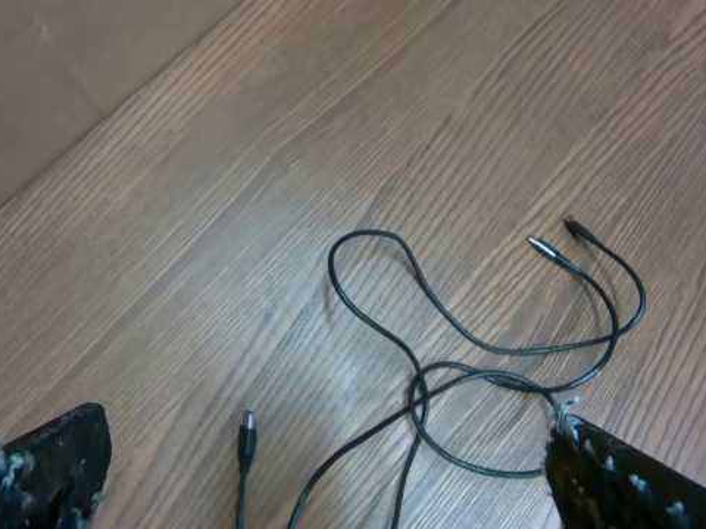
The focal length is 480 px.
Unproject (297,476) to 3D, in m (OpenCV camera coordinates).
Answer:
(-0.046, 0.176, 0.392)

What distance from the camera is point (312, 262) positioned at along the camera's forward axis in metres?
0.44

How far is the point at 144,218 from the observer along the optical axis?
0.44 m

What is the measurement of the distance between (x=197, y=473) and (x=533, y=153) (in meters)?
0.43

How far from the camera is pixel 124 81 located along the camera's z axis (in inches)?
18.15

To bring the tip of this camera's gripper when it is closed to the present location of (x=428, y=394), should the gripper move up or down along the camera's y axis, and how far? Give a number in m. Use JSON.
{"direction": "down", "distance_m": 0.078}

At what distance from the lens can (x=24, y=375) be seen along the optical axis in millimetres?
398

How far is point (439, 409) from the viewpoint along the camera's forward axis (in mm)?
415

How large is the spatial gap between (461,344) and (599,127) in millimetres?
278

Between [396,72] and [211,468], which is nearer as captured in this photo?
[211,468]

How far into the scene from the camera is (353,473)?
0.40m

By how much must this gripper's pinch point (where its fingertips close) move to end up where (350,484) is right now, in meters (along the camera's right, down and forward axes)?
(0.002, 0.148, 0.299)

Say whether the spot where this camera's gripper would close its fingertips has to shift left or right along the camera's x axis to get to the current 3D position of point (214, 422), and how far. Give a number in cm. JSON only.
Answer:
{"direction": "left", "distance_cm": 11.3}

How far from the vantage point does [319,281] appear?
439 millimetres

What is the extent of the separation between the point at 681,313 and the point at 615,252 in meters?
0.08

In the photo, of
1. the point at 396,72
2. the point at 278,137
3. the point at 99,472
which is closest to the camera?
the point at 99,472

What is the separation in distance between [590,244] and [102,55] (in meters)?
0.49

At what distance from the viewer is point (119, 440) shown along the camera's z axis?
38.9 cm

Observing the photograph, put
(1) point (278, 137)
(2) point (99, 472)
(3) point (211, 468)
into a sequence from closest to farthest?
(2) point (99, 472) < (3) point (211, 468) < (1) point (278, 137)

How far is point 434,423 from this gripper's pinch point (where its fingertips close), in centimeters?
34.1

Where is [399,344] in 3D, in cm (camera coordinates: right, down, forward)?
(4.0, 7.0, 42.2)

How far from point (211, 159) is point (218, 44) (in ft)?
0.44

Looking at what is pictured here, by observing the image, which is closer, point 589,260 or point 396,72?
point 589,260

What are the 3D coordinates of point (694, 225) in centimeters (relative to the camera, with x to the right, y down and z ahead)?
(33.7, -3.8, 48.1)

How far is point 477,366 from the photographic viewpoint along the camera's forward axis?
42.8 cm

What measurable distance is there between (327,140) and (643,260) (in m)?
0.33

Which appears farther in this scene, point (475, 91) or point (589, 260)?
point (475, 91)
